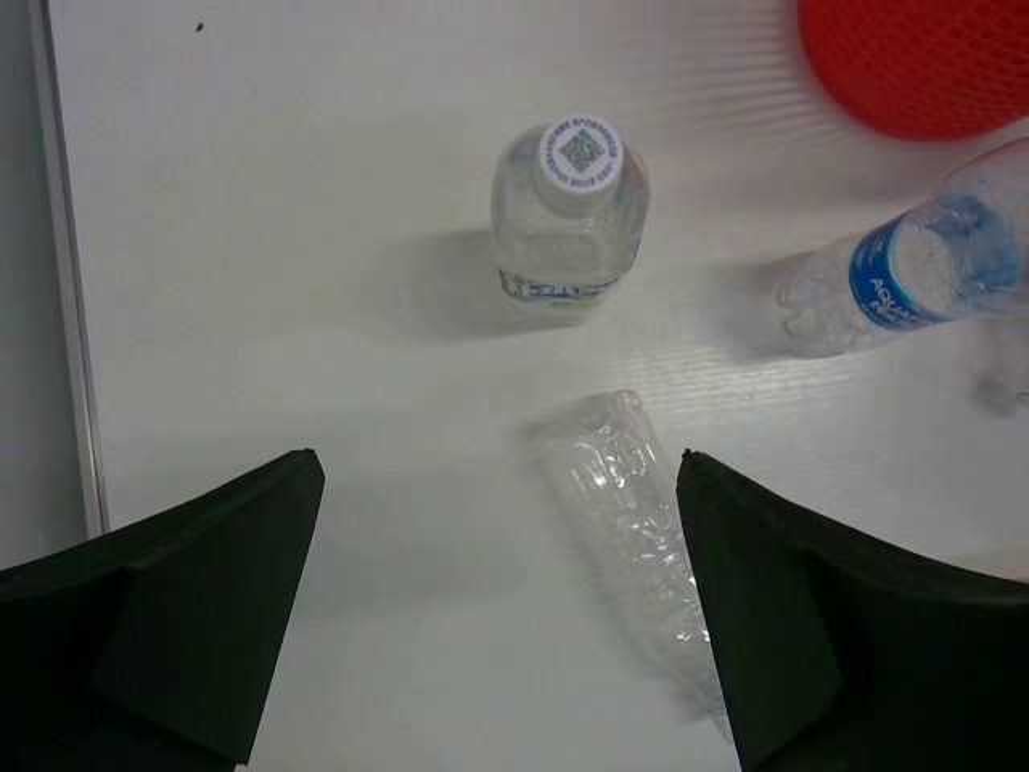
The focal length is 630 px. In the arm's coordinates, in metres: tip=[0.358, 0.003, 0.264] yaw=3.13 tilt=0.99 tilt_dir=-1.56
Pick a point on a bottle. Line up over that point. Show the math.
Bottle: at (569, 185)
Where the gripper would land: (523, 462)
Gap right in the picture ≈ 0.022 m
Gap up in the picture ≈ 0.092 m
Picture right, in the arm's axes = (cos(yaw), sin(yaw)) = (cos(3.13), sin(3.13)) = (-1.000, 0.012)
Picture up, in the arm's axes = (-sin(yaw), cos(yaw)) = (-0.012, -1.000)
Move = gap right × picture right + gap up × picture up = 0.022 × (-1.000, 0.012) + 0.092 × (-0.012, -1.000) = (-0.023, -0.092) m
Goal = tip + move = (0.358, 0.003) + (-0.023, -0.092) = (0.335, -0.089) m
Distance to move = √((-0.023)² + (-0.092)²) = 0.095 m
Lined up before moving (within 0.02 m)? 0.095 ≥ 0.02, so no
